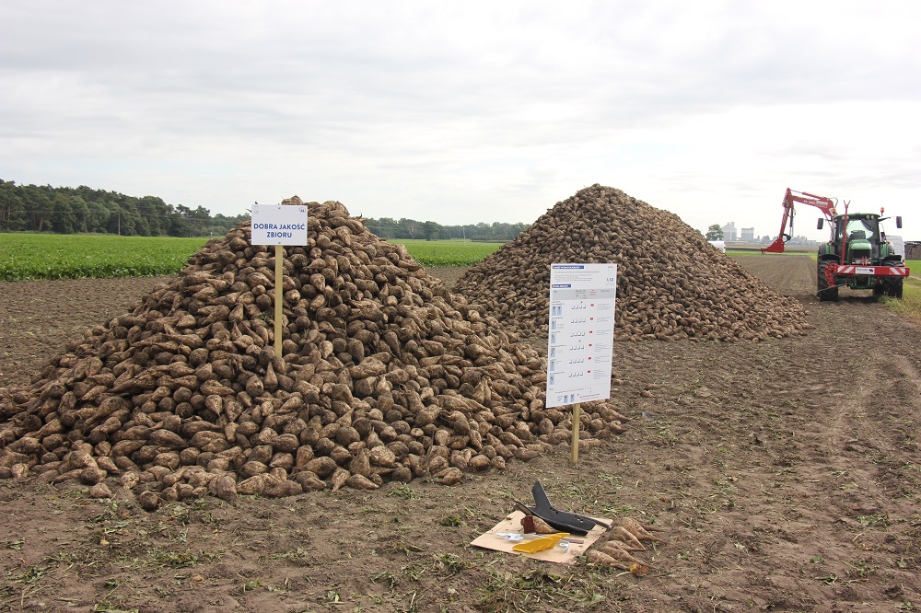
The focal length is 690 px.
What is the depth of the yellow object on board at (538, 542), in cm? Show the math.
Edges: (514, 551), (569, 534)
Real size: about 32.8 cm
Size in the image = sqrt((569 - 514)^2 + (551 - 534)^2) = 58 px
Distance from the camera = focal length * real size / size in the image = 690 * 32.8 / 58 = 390.2 cm
